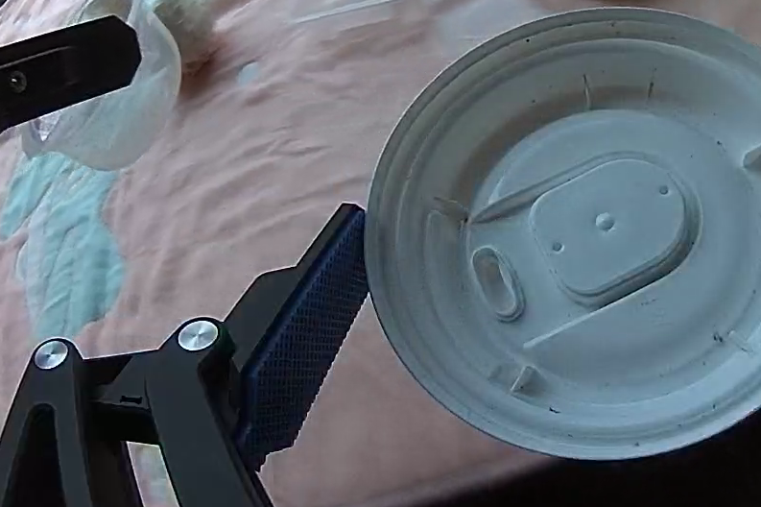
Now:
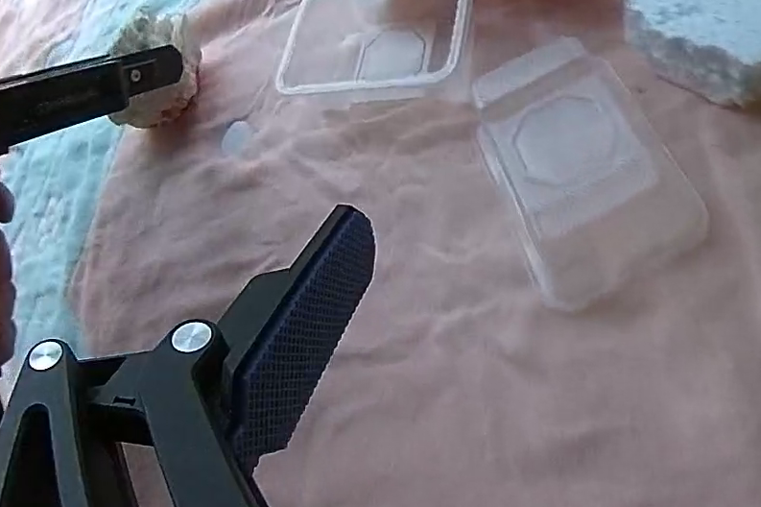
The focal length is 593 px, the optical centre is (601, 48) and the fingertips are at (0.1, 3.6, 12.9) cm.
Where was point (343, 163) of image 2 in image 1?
[335, 70]
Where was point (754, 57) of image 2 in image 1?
out of view
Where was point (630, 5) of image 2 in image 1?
out of view
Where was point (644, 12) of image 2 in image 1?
out of view
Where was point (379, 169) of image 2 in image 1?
[362, 68]
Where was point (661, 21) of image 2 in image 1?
out of view
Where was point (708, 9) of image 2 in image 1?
out of view
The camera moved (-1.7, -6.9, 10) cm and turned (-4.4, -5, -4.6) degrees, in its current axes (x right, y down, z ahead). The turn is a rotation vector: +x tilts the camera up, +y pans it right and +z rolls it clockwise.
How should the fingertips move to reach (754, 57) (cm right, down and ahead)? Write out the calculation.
In image 1: out of view, so can't triangulate
Estimated depth ≈ 18.7 cm
Right of the camera ≈ 5.0 cm
Down from the camera ≈ 0.3 cm
Offset = (right, down, depth) − fingertips = (5.0, 0.3, 18.7) − (0.1, 3.6, 12.9) = (4.9, -3.3, 5.8) cm
Is that point where the fingertips would close? no
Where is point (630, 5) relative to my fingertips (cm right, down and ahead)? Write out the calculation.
In image 1: out of view, so can't triangulate
Estimated depth ≈ 21.1 cm
Right of the camera = (x − centre x) × depth ÷ focal length = (630 − 601) × 21.1 ÷ 593 = 1.0 cm
Down from the camera = (y − centre y) × depth ÷ focal length = (5 − 48) × 21.1 ÷ 593 = -1.5 cm
Offset = (right, down, depth) − fingertips = (1.0, -1.5, 21.1) − (0.1, 3.6, 12.9) = (0.9, -5.1, 8.2) cm
Is that point where the fingertips would close? no
